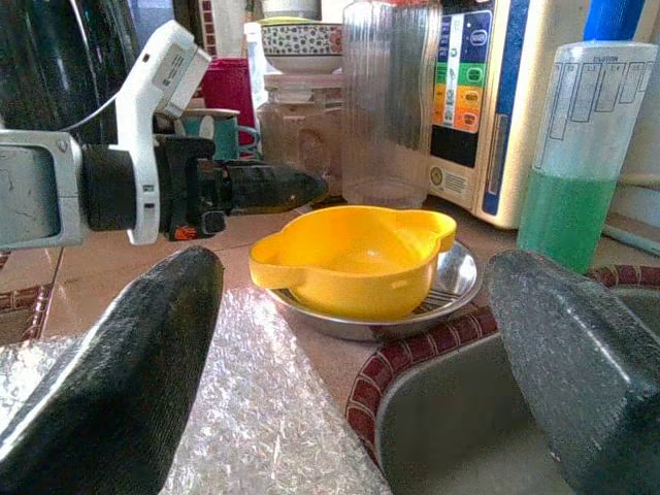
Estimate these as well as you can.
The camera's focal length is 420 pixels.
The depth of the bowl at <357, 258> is 0.325m.
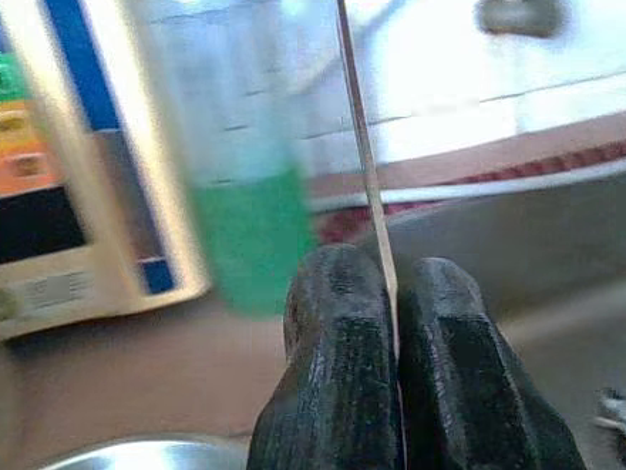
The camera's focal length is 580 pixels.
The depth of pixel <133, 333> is 0.324m.
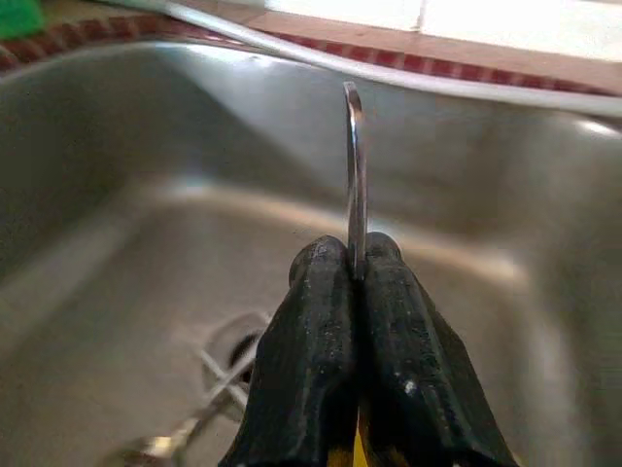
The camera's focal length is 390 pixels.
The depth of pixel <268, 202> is 0.353m.
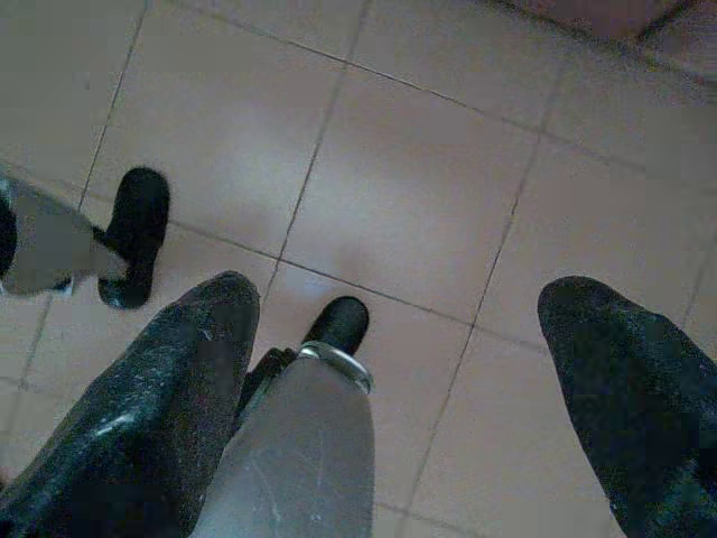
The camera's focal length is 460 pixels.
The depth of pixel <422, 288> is 0.661m.
